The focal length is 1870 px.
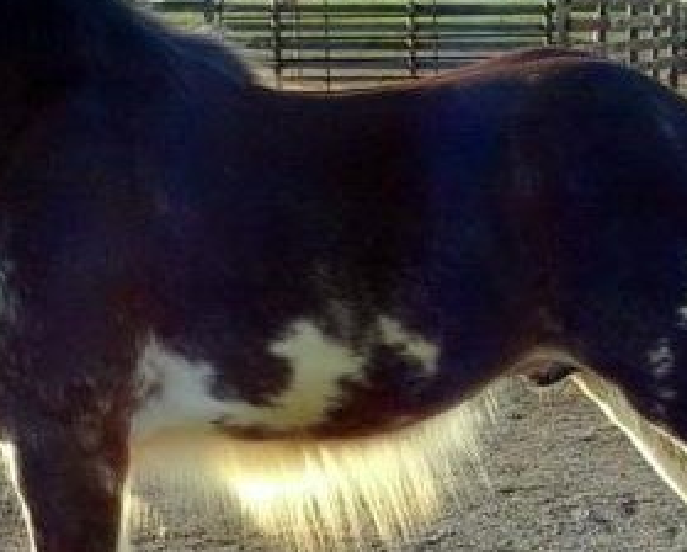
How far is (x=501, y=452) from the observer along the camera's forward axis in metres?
8.26

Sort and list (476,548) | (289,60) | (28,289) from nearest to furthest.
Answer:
(28,289)
(476,548)
(289,60)

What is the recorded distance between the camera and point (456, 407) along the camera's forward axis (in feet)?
14.6

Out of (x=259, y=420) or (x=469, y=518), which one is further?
(x=469, y=518)

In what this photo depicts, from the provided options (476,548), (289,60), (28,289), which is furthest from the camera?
(289,60)

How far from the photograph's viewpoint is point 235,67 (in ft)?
14.5

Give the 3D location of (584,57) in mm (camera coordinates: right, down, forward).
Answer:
(565, -511, 4483)

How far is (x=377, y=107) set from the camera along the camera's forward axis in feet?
14.3

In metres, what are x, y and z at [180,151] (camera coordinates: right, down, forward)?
(-0.36, -0.28, 4.19)

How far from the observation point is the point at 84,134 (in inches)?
164

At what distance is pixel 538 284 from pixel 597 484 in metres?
3.52

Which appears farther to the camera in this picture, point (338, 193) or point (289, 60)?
point (289, 60)

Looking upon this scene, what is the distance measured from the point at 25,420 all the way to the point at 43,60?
2.67 feet

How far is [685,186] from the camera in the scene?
424 centimetres

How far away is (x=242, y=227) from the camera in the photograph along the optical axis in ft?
13.6

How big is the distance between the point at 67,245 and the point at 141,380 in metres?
0.34

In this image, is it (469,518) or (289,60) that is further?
(289,60)

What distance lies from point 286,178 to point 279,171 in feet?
0.08

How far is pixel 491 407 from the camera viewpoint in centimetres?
482

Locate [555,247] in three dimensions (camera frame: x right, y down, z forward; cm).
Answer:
(47, -6, 423)

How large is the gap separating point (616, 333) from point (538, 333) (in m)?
0.19

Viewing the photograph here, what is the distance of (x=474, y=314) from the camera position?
4.23 m

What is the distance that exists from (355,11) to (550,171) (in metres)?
31.5
